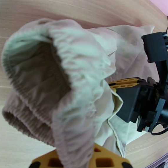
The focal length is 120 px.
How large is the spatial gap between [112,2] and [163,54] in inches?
9.53

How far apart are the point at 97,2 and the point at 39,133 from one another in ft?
1.042

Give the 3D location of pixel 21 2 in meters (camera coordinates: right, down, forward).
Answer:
(-0.128, -0.174, 0.188)

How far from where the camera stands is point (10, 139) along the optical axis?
180 mm

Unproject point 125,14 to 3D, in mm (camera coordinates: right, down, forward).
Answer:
(121, -204, 302)

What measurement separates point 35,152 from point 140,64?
1.038 ft

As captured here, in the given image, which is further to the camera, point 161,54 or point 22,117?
point 161,54

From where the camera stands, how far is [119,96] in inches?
6.77

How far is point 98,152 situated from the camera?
0.230 feet

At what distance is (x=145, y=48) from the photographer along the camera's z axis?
150 millimetres

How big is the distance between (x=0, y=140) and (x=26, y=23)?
22.9cm

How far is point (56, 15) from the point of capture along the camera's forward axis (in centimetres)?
22.1

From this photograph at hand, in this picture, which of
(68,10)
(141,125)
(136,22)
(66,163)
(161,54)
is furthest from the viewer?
(136,22)

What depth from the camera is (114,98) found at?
173 mm

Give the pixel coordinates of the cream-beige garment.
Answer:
(77, 68)

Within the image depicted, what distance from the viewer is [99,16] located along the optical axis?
0.865 feet

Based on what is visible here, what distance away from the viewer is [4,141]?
17.5 centimetres
